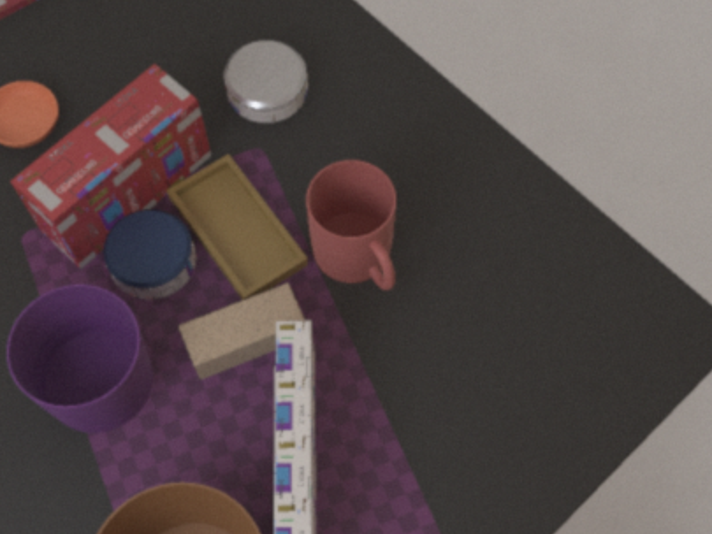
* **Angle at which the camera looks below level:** 65 degrees
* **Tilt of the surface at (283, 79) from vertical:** 90 degrees
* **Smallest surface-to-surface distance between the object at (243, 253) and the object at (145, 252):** 0.7 centimeters
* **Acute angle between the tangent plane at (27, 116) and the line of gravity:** 90 degrees
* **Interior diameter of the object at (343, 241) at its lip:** 7.8 centimeters
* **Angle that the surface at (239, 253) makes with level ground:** 0 degrees
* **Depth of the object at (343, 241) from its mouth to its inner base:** 9.7 centimeters
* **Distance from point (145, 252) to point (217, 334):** 11.4 centimeters
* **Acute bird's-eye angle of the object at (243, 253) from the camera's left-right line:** 55 degrees
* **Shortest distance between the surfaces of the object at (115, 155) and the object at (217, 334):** 13.0 centimeters
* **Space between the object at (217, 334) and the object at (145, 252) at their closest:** 4.9 centimeters
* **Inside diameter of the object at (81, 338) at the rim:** 10.9 centimeters
